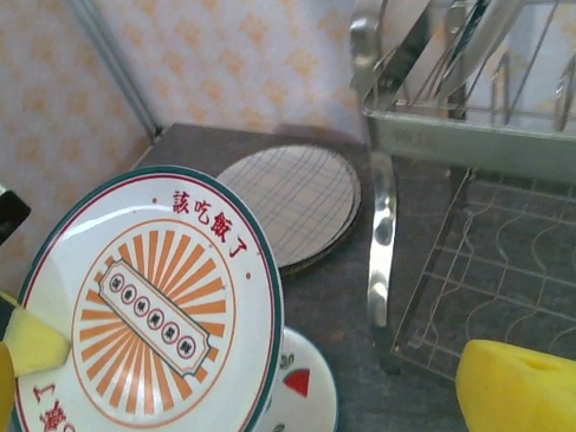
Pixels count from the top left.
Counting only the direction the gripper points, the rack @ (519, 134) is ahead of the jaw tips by 15.4 centimeters.
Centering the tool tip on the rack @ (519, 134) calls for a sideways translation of 14.5 centimeters right.
